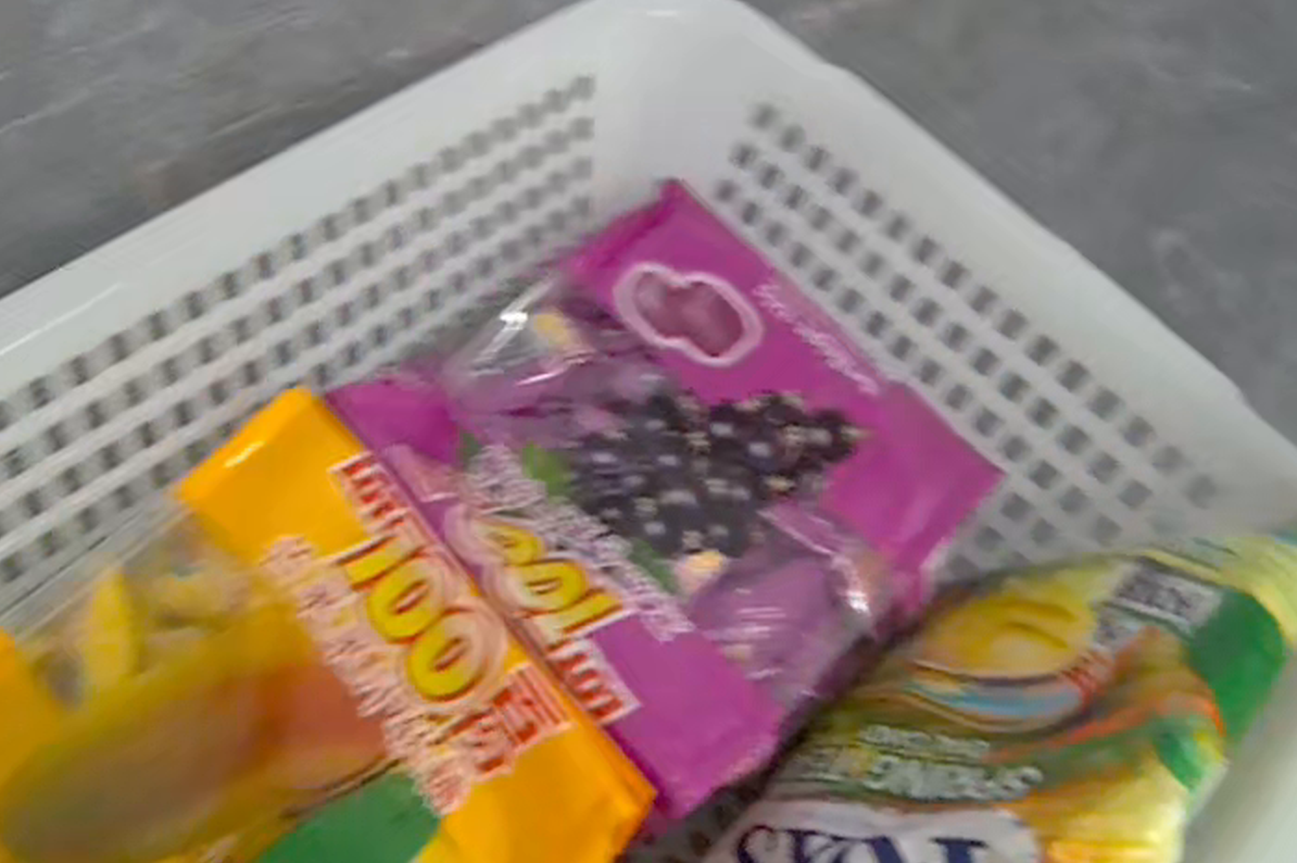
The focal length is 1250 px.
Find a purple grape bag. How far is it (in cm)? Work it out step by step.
Position in the image: (695, 493)
Edge pixels: (541, 282), (844, 663)
Apparent size = √((844 − 541)² + (663 − 282)²) = 487 px
True size ≈ 12.8 cm
Depth = focal length × true size ÷ apparent size = 1250 × 12.8 ÷ 487 = 32.9 cm
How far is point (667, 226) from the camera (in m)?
0.368
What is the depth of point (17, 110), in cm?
46.2
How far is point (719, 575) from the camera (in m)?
0.314
